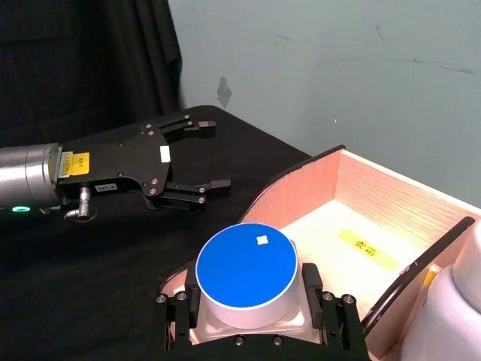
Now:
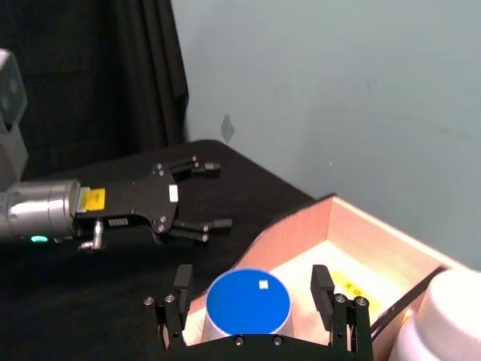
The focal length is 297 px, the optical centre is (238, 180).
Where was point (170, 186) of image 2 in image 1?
[162, 147]
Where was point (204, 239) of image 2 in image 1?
[200, 201]
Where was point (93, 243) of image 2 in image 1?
[79, 210]
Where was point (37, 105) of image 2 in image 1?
[20, 76]
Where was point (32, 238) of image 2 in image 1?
[13, 209]
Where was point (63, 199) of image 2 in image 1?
[42, 164]
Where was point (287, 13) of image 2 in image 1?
out of view
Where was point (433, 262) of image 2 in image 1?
[458, 214]
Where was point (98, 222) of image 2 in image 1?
[84, 189]
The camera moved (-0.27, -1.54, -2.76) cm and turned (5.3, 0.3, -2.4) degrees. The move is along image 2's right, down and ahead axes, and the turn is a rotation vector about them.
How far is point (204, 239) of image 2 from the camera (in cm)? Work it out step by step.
Match in image 1: (200, 201)
Lens distortion: small
With the camera's turn undone = (200, 201) rotated by (-5.3, -0.3, 2.4) degrees = (197, 227)
Parallax in y = 227 − 239 = -12 px
Pixels from centre = 227 − 180 = 47 px
Depth = (focal length × move down − pixels from centre × move ahead) / parallax = (297 × (-1.54) − 47 × (-2.76)) / (-12) = (-457.38 − (-129.72)) / (-12) = -327.66 / (-12) = 27.3 cm
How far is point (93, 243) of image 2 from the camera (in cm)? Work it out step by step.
Match in image 1: (79, 210)
Lens distortion: small
With the camera's turn undone = (79, 210) rotated by (-5.3, -0.3, 2.4) degrees = (73, 231)
Parallax in x = 73 − 93 = -20 px
Pixels from centre = 73 − 238 = -165 px
Depth = (focal length × move right − pixels from centre × move ahead) / parallax = (297 × (-0.27) − (-165) × (-2.76)) / (-20) = (-80.19 − 455.4) / (-20) = -535.59 / (-20) = 26.8 cm
